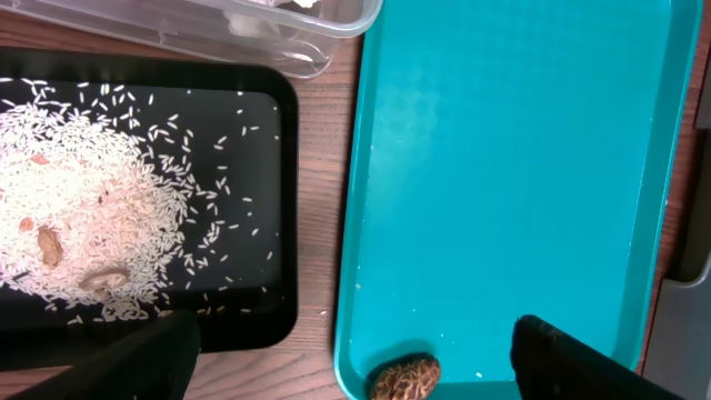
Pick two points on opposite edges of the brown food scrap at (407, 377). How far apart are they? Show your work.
True span ≈ 5.0 cm
Opposite edges: (378, 377), (439, 377)
Apparent span = 439 - 378 = 61 px
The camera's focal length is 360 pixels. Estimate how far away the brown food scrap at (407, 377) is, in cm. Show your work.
Distance = focal length × true span / apparent span = 360 × 5.0 / 61 = 29.5 cm
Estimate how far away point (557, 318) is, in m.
0.339
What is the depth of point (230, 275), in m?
0.268
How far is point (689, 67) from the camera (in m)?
0.328
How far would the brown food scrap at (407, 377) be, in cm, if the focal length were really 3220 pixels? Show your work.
Distance = focal length × true span / apparent span = 3220 × 5.0 / 61 = 263.9 cm
